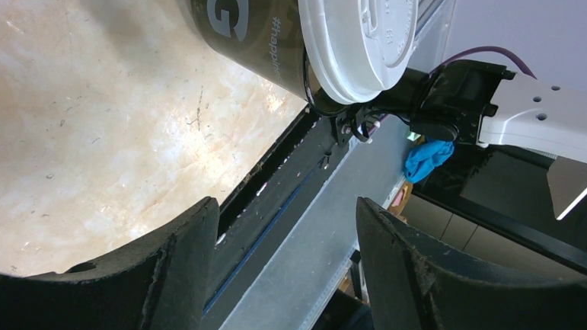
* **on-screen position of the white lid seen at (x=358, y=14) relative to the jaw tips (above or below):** above
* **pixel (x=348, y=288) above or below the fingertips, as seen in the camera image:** below
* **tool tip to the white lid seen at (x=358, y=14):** 3 inches
